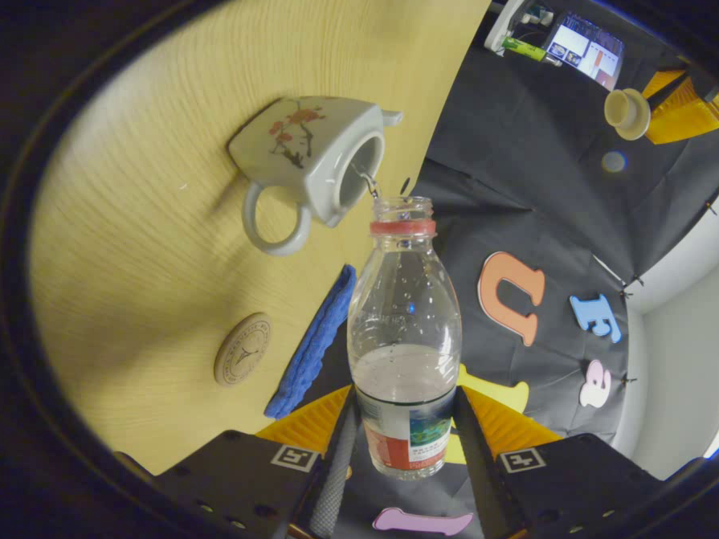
Depth reading at point (452, 218), in inches?
34.7

Locate a teapot with one point.
(312, 161)

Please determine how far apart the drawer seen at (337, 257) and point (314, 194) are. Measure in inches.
no drawer in this image

